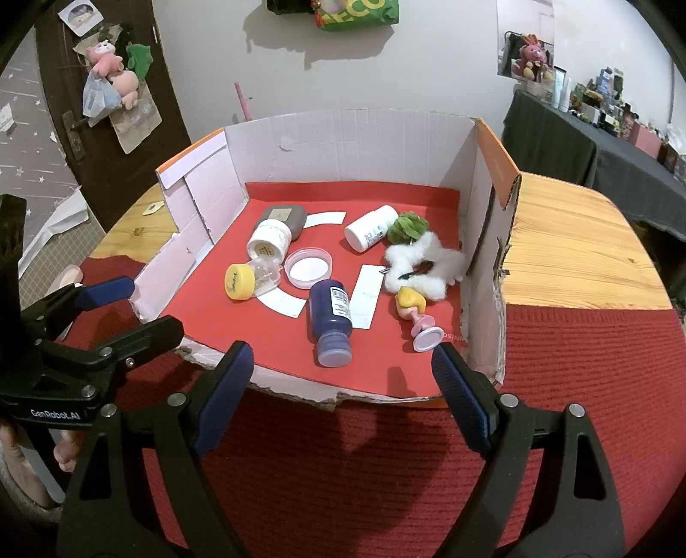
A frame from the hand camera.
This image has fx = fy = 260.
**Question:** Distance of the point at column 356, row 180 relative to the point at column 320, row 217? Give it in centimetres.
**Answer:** About 5.6 centimeters

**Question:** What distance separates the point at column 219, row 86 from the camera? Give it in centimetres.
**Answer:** About 108.4 centimeters

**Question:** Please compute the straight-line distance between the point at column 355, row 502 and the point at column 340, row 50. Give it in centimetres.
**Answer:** About 137.1 centimeters

